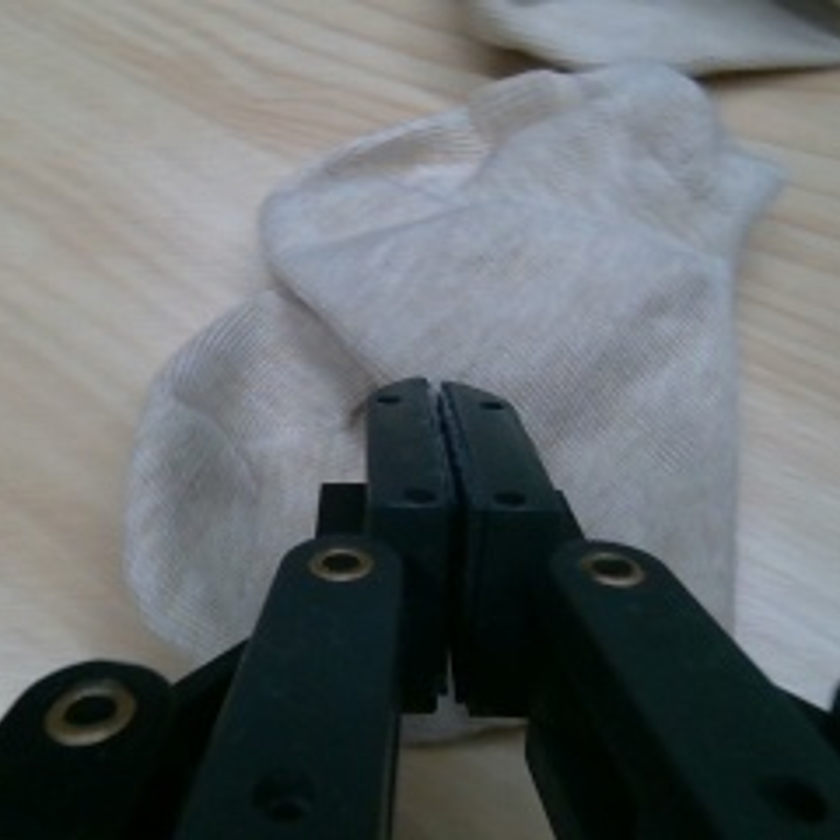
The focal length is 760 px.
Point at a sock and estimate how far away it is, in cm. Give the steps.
Pixel: (502, 246)
Edges: (157, 378), (734, 339)
Size in the image = √((734 − 157)² + (378 − 339)²) = 578 px
Actual size ≈ 8.2 cm
Depth = focal length × actual size / size in the image = 760 × 8.2 / 578 = 10.8 cm
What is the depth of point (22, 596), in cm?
11.0
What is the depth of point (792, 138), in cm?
15.2
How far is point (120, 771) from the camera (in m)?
0.053
